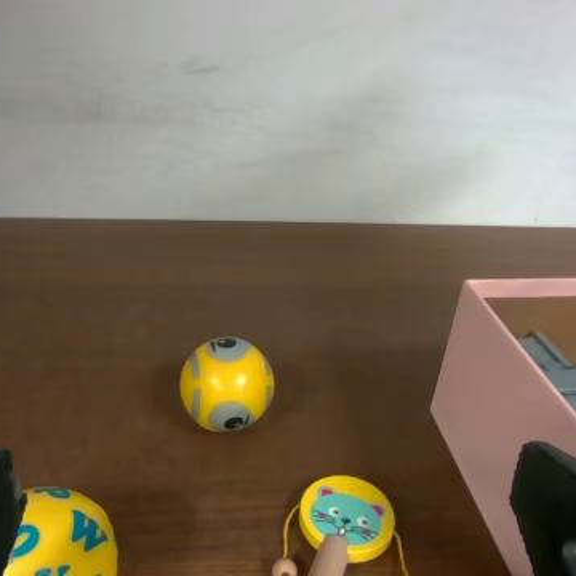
- the lettered ball at (x=226, y=370) side relative to gripper (left/right): left
- the lettered ball at (x=226, y=370) forward distance from tips along the gripper's axis: 18 centimetres
